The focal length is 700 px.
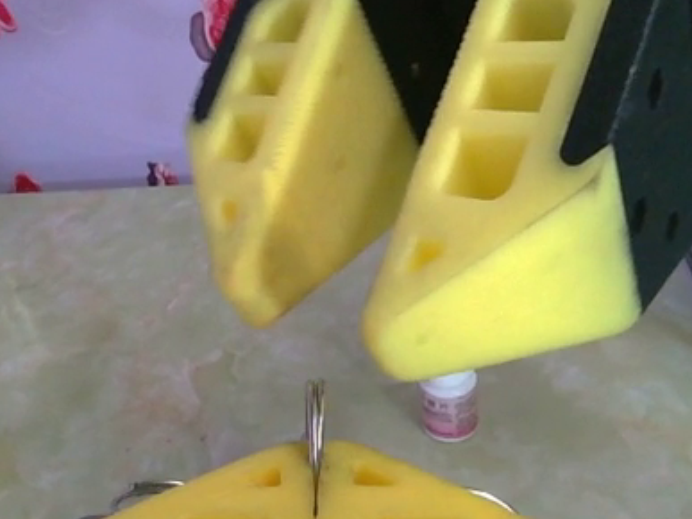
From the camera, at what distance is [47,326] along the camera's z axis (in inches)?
19.60

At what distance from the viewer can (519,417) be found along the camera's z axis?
36.9 centimetres

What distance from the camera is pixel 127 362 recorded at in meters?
0.450

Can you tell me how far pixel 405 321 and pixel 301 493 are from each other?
2.7 centimetres

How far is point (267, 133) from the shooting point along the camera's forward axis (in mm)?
118

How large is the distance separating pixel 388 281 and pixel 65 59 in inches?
28.04

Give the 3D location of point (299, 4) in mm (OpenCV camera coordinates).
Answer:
(-9, -47, 126)

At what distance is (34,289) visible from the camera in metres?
0.547

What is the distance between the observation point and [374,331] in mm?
96

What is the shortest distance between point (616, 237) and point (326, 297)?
15.65 inches

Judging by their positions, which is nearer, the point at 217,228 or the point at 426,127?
the point at 217,228

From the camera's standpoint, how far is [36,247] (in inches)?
24.08

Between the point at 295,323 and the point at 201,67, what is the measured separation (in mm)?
342

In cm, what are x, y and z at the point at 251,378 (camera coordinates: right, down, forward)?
(-5.7, 7.0, 42.1)

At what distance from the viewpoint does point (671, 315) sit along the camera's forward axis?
16.74 inches

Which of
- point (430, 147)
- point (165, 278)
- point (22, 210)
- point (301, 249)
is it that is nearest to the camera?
point (430, 147)

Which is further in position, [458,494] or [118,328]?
[118,328]

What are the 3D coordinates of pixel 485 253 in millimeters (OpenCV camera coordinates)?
(18, -1, 90)

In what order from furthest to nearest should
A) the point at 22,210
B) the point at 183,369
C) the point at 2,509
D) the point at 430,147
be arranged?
the point at 22,210 > the point at 183,369 > the point at 2,509 > the point at 430,147

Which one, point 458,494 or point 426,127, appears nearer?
point 458,494

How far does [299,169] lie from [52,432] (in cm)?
34.2

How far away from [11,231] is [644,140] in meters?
0.662

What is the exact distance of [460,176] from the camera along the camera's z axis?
98mm
